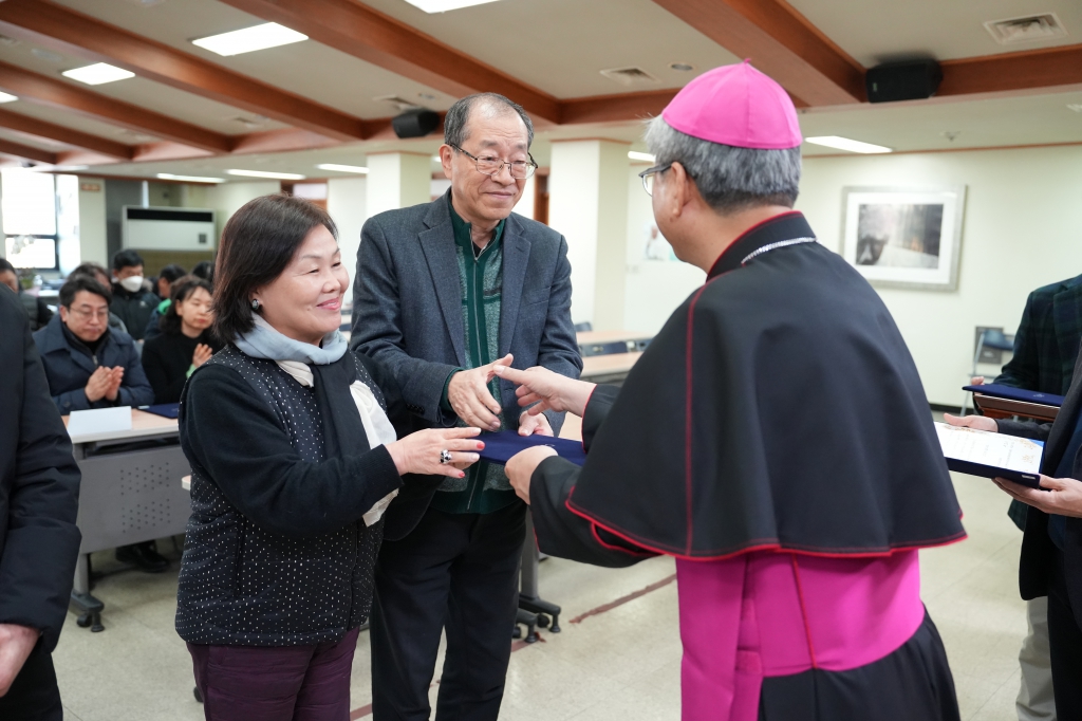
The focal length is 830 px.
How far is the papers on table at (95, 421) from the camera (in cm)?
392.6
